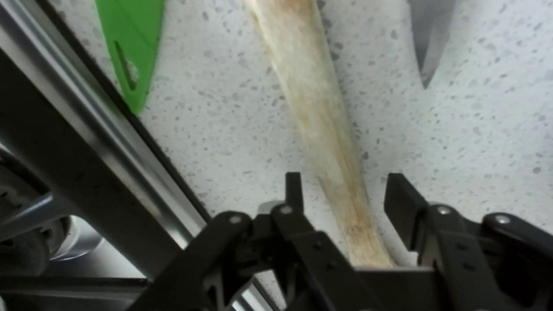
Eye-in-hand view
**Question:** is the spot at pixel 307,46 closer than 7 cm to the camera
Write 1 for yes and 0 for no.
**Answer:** 0

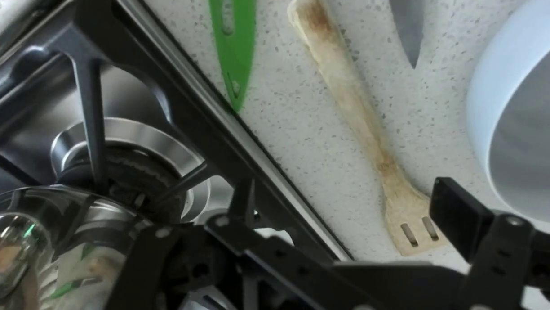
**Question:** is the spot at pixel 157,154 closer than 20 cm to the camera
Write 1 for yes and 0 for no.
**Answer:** 0

